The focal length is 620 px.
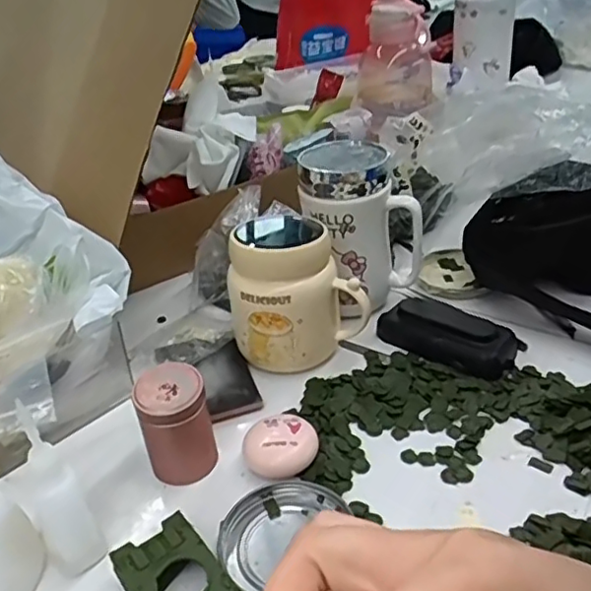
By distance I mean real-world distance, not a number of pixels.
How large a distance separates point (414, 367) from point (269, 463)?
0.150 metres

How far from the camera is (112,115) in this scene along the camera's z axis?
1.711ft

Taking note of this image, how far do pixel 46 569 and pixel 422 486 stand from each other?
0.230 meters

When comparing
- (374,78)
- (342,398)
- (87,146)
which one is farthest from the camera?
(374,78)

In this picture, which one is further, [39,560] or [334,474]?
[334,474]

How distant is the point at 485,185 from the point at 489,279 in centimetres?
9.0

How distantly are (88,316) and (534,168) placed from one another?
1.194ft

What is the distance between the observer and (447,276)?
1.950ft

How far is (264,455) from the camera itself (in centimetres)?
39.5

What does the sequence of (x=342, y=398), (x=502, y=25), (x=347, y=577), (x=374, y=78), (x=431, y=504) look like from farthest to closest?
(x=502, y=25), (x=374, y=78), (x=342, y=398), (x=431, y=504), (x=347, y=577)

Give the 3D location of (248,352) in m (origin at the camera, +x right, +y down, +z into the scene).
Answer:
(-0.037, 0.045, 0.488)

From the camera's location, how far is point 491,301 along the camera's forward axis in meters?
0.535

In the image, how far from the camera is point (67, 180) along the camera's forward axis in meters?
0.541

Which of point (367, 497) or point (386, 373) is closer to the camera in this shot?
point (367, 497)

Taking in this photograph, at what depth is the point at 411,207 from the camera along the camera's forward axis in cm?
50.5

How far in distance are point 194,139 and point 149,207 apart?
80mm

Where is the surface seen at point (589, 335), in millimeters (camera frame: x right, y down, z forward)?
(233, 32, 489)

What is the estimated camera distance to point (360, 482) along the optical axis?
0.395m

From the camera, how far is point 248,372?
486mm

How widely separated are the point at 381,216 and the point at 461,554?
1.224ft

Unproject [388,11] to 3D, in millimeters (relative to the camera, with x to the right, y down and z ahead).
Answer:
(123, -375, 813)

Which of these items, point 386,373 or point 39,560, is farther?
point 386,373

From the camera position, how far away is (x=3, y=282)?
39.7 centimetres
